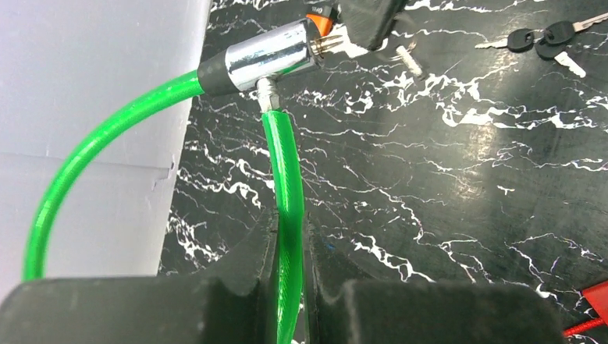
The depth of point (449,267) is 385 mm.
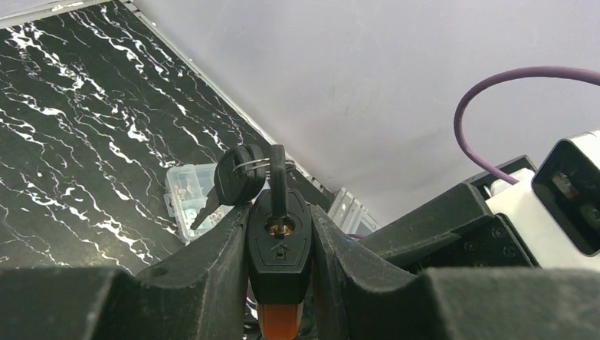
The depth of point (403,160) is 760 mm.
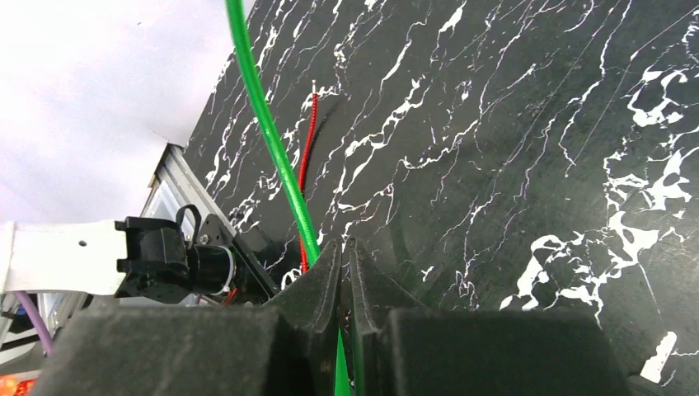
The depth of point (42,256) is 327 mm.
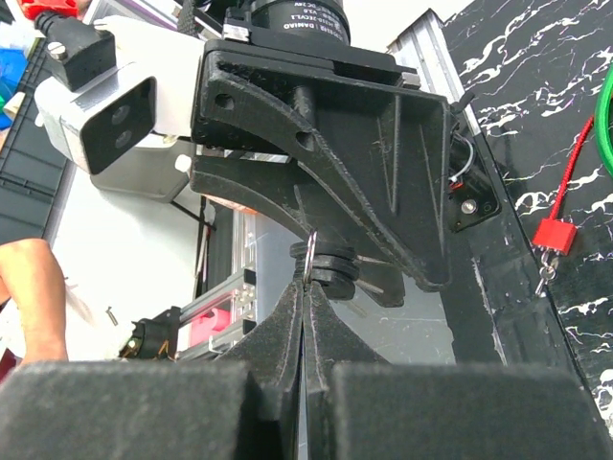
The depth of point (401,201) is 169 mm.
